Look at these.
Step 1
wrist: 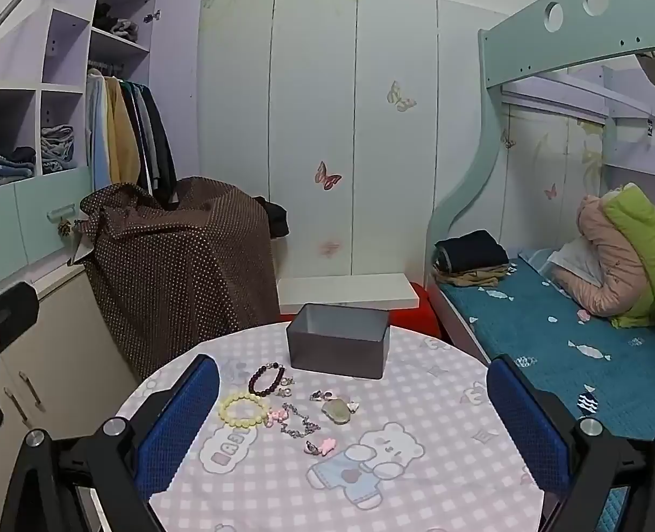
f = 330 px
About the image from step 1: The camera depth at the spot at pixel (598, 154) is 54.8 inches.
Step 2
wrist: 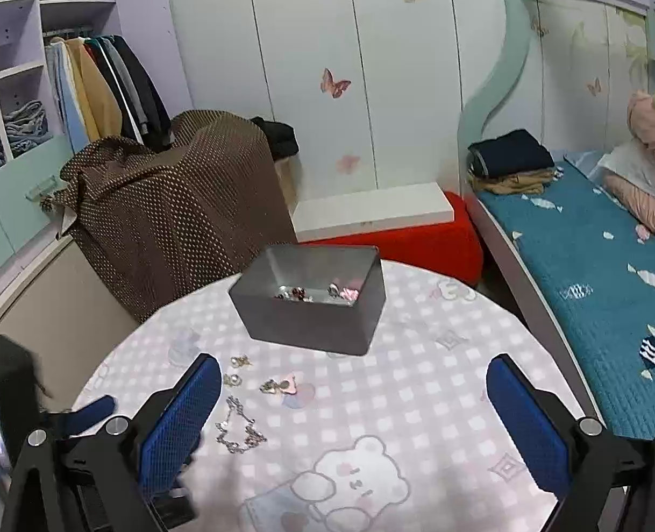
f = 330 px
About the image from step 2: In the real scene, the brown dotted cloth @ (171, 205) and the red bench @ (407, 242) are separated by 32.2 inches, point to point.
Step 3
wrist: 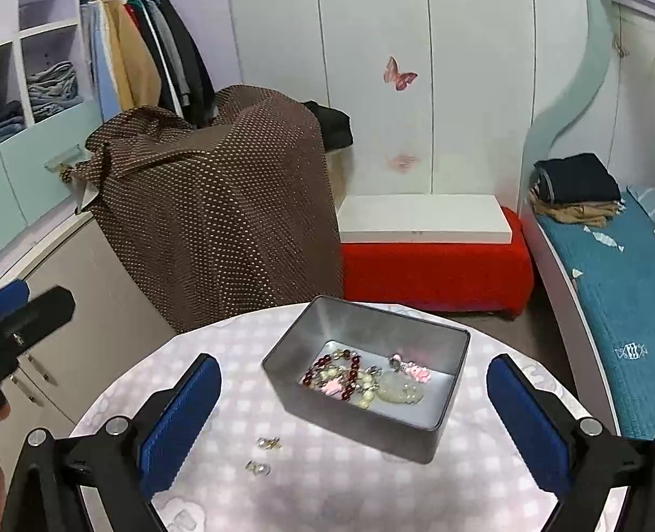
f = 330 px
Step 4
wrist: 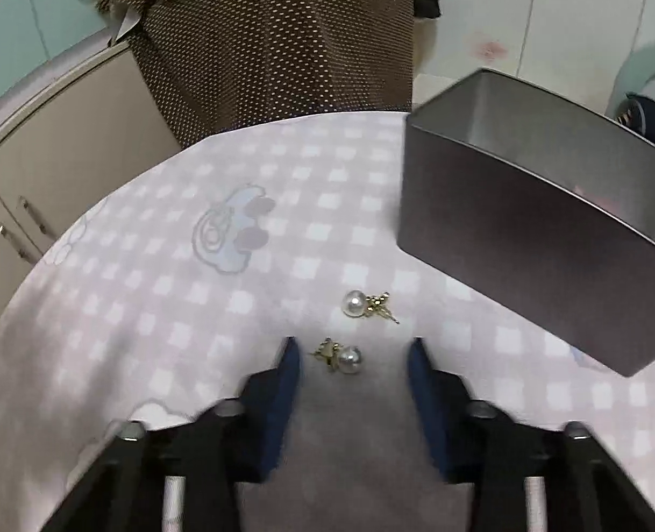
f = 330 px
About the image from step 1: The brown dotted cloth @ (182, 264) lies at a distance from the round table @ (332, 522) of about 29.8 inches.
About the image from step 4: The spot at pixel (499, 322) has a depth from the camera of 5.1 inches.
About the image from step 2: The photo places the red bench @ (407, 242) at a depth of 46.7 inches.
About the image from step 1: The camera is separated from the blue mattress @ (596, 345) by 33.4 inches.
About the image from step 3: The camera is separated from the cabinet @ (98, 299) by 29.6 inches.
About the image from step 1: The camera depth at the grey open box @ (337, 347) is 18.1 inches.
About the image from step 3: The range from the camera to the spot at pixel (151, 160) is 25.1 inches.
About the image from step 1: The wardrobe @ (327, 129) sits 56.6 inches from the camera.
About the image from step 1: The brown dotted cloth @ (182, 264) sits 33.3 inches from the camera.
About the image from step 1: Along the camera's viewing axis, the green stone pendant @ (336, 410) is 15.8 inches out.
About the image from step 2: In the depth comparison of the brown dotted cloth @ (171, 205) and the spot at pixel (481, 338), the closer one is the spot at pixel (481, 338).
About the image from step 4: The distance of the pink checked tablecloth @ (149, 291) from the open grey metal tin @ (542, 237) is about 7.2 inches.
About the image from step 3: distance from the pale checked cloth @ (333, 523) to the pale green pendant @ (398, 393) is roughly 5.0 inches
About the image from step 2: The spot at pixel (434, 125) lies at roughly 49.4 inches from the camera.
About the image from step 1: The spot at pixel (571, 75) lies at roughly 48.7 inches from the camera.
